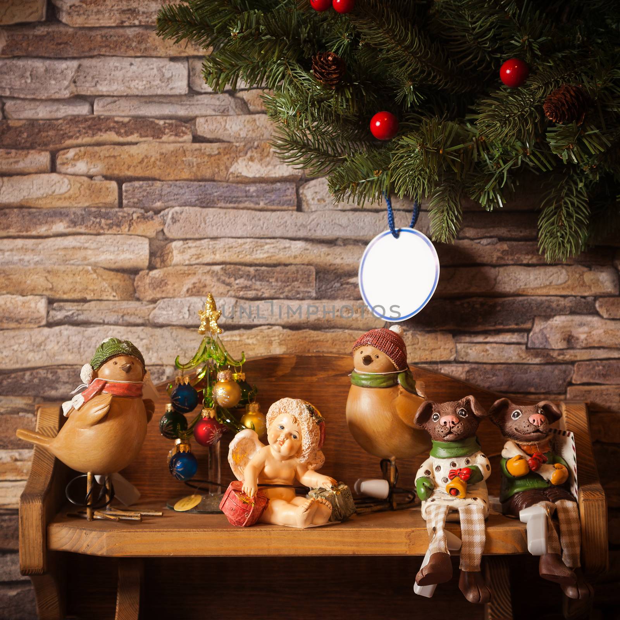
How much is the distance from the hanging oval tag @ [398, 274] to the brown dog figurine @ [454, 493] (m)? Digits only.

0.181

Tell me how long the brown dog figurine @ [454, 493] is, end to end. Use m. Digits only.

0.133

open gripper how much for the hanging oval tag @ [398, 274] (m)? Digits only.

0.062

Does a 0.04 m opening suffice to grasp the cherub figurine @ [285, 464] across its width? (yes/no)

No.

